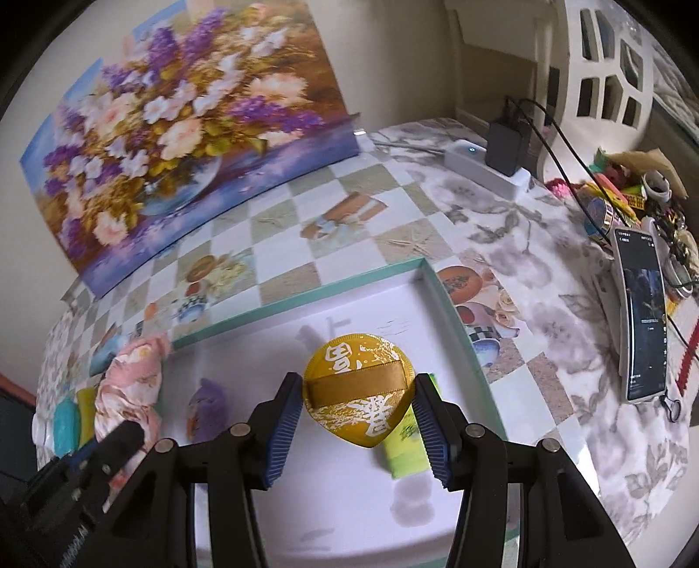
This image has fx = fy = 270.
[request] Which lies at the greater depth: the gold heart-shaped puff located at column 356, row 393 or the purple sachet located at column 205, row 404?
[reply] purple sachet
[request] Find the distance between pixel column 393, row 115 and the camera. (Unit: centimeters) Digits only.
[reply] 40.3
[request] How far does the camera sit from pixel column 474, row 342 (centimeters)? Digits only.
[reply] 20.3
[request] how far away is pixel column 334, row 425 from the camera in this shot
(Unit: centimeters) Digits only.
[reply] 11.3
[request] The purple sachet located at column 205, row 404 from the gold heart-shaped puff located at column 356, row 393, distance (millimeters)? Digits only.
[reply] 153
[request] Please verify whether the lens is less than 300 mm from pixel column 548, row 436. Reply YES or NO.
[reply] YES
